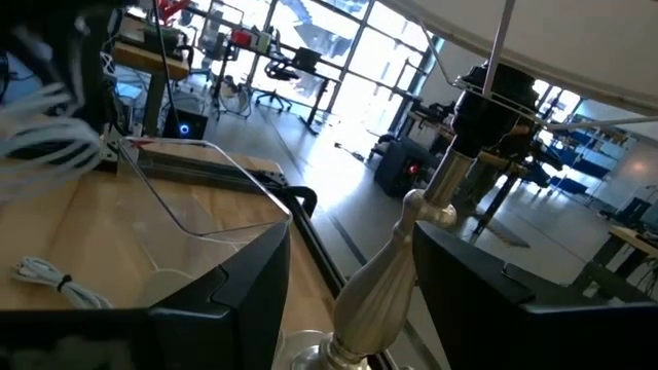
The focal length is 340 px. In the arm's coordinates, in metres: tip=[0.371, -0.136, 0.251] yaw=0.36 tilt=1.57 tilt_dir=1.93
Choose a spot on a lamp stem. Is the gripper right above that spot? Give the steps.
Lamp stem: at (380, 278)
Spot straight below the gripper: below the image
Offset right in the image ≈ 0.065 m
Offset up in the image ≈ 0.124 m
Image right, in the arm's axes = (cos(yaw), sin(yaw)) = (cos(0.36), sin(0.36)) = (0.936, 0.352)
Image up, in the arm's axes = (-sin(yaw), cos(yaw)) = (-0.352, 0.936)
Move = offset right × image right + offset up × image up = 0.065 × (0.936, 0.352) + 0.124 × (-0.352, 0.936) = (0.017, 0.139) m
Goal = tip + move = (0.371, -0.136) + (0.017, 0.139) = (0.388, 0.003) m
Length of the move = √(0.017² + 0.139²) = 0.140 m
Lined up (within 0.02 m)? 0.140 ≥ 0.02, so no
